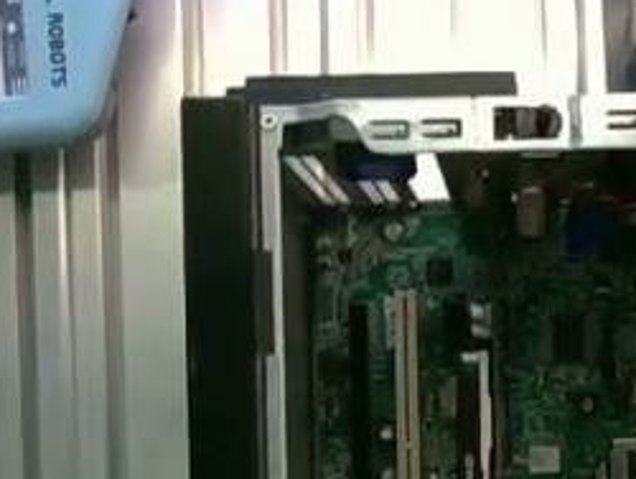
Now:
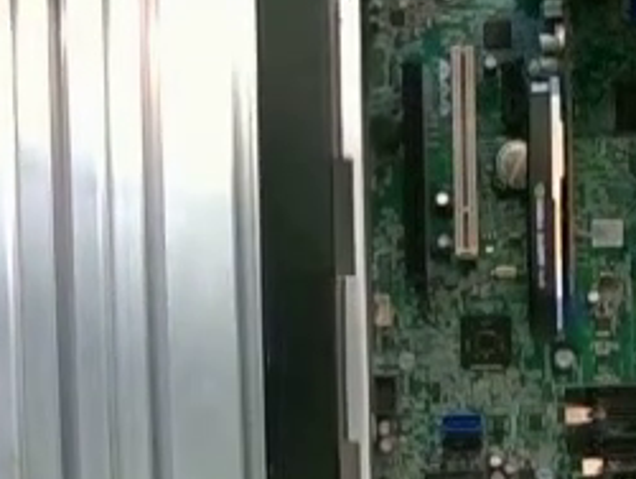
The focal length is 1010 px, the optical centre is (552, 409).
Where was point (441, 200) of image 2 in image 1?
[385, 433]
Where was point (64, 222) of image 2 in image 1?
[32, 439]
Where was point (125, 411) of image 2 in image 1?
out of view
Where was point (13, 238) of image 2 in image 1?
out of view
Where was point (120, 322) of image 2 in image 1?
out of view
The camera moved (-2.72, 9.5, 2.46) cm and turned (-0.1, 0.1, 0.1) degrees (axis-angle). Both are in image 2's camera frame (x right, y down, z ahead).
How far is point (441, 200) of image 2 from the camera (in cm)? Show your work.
Same point in image 1: (385, 433)
Lens distortion: small
With the camera's turn undone = (385, 433) rotated by (0.1, -0.1, -0.1) degrees = (383, 432)
Shift in y = 432 - 200 = 232 px
Pixels from centre = 432 - 409 = 23 px
Depth = (focal length * move down - pixels from centre * move ahead) / shift = (1010 * 9.5 - 23 * 2.46) / 232 = (9595 - 56.58) / 232 = 9538.42 / 232 = 41.1 cm
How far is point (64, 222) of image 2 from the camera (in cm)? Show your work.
Same point in image 1: (32, 439)
Lens distortion: small
With the camera's turn undone = (32, 439) rotated by (0.1, -0.1, -0.1) degrees = (30, 438)
Shift in y = 438 - 222 = 216 px
Pixels from centre = 438 - 409 = 29 px
Depth = (focal length * move down - pixels from centre * move ahead) / shift = (1010 * 9.5 - 29 * 2.46) / 216 = (9595 - 71.34) / 216 = 9523.66 / 216 = 44.1 cm
